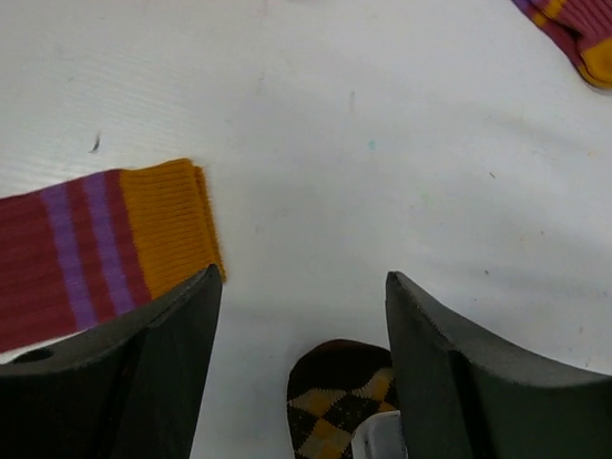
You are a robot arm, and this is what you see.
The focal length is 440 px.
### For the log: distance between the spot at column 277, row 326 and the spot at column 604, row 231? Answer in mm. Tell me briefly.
Somewhere around 298 millimeters.

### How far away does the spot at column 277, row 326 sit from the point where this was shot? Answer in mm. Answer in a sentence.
The camera is 275 millimeters from the spot at column 277, row 326.

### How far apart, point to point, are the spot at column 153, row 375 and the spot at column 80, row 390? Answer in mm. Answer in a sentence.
That's roughly 28 millimeters.

